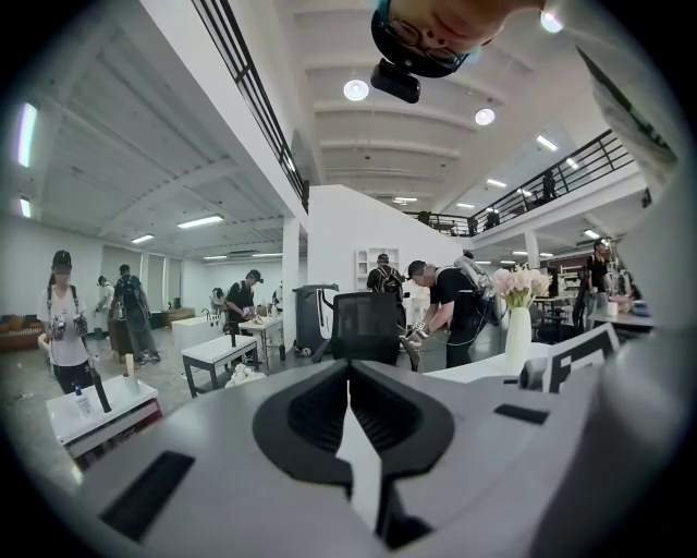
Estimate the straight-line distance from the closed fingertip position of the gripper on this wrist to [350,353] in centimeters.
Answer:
114.0

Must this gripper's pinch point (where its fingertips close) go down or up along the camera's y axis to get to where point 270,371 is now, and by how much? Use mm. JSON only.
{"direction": "down", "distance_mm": 1336}

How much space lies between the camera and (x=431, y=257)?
3974mm

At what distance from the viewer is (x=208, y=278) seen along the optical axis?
18.853ft

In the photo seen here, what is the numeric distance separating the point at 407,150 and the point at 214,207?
683.2 centimetres

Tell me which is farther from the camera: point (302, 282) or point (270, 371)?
point (302, 282)

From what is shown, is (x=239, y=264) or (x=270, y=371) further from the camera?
(x=239, y=264)

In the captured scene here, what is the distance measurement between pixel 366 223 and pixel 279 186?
233.4 centimetres

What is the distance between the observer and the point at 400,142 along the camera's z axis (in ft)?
16.79

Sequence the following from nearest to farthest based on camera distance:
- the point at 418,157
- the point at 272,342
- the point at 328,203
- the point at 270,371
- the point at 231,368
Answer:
the point at 231,368
the point at 270,371
the point at 272,342
the point at 328,203
the point at 418,157

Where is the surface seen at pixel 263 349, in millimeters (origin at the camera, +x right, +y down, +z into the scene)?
(-1476, 1219, 2528)

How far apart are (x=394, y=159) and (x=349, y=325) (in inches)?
292.33

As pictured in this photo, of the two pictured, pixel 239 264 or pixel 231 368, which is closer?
pixel 231 368

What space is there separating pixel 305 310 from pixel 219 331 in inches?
131.16

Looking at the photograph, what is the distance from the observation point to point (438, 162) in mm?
5828

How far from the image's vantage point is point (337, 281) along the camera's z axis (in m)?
3.88

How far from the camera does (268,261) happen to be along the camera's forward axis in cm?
625.7

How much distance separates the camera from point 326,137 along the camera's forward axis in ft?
16.36

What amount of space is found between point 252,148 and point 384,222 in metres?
3.28

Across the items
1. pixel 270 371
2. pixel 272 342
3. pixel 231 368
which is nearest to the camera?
pixel 231 368

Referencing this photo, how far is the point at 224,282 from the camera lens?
19.166ft

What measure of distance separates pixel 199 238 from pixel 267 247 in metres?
2.26

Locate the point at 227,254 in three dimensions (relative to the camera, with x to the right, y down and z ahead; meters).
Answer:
(-4.420, -0.884, 5.167)

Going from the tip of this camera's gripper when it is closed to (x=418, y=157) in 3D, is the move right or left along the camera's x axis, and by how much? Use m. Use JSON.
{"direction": "right", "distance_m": 2.925}

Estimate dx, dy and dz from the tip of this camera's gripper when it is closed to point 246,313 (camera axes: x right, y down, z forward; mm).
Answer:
(-1708, 525, 2352)

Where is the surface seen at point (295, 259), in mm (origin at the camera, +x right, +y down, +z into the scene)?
(-1025, -364, 3087)

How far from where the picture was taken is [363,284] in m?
3.81
